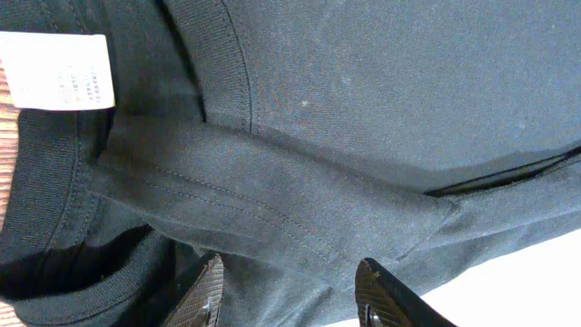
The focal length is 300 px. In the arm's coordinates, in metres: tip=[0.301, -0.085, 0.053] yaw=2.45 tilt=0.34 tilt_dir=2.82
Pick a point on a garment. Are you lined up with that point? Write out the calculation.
Garment: at (295, 130)
Spot straight below the gripper: (258, 206)
Offset right in the picture ≈ 0.022 m
Offset up in the picture ≈ 0.031 m
Picture right, in the arm's axes = (cos(yaw), sin(yaw)) = (cos(2.45), sin(2.45)) = (-0.770, 0.638)
Picture up, in the arm's axes = (-sin(yaw), cos(yaw)) = (-0.638, -0.770)
Move = offset right * picture right + offset up * picture up = 0.022 * (-0.770, 0.638) + 0.031 * (-0.638, -0.770) = (-0.037, -0.010) m
Goal = tip + move = (0.301, -0.085) + (-0.037, -0.010) = (0.264, -0.095) m
Length of the move = sqrt((-0.037)^2 + (-0.010)^2) = 0.038 m
Lined up (within 0.02 m)? 0.038 >= 0.02, so no
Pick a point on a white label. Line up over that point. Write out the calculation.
White label: at (57, 69)
Spot straight below the gripper: (258, 206)
Offset right in the picture ≈ -0.070 m
Offset up in the picture ≈ 0.061 m
Picture right, in the arm's axes = (cos(yaw), sin(yaw)) = (cos(2.45), sin(2.45)) = (-0.770, 0.638)
Picture up, in the arm's axes = (-sin(yaw), cos(yaw)) = (-0.638, -0.770)
Move = offset right * picture right + offset up * picture up = -0.070 * (-0.770, 0.638) + 0.061 * (-0.638, -0.770) = (0.015, -0.092) m
Goal = tip + move = (0.301, -0.085) + (0.015, -0.092) = (0.316, -0.177) m
Length of the move = sqrt(0.015^2 + (-0.092)^2) = 0.093 m
Already lined up (within 0.02 m)? 0.093 >= 0.02, so no
